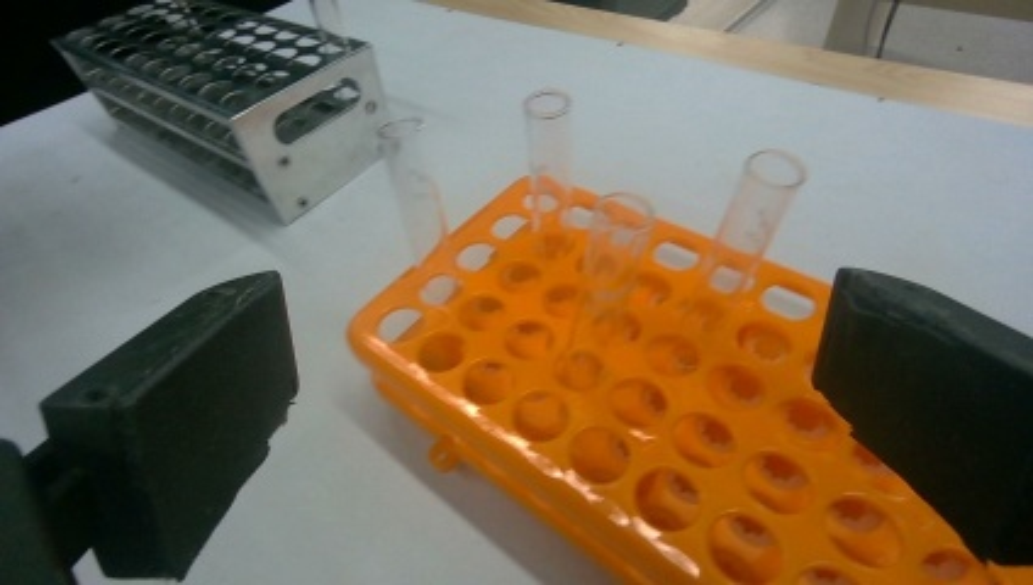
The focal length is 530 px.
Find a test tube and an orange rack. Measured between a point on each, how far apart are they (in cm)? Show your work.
Test tube: pixel (546, 103), depth ~ 17.2 cm
Orange rack: pixel (685, 459), depth ~ 15.5 cm
Difference across the image ~ 11.7 cm
Depth difference = 17.2 - 15.5 = 1.7 cm
Straight-line distance = sqrt(difference across the image**2 + depth difference**2) = sqrt(11.7**2 + 1.7**2) = 11.8 cm
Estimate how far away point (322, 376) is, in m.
0.250
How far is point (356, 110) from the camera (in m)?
0.339
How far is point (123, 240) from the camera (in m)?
0.338
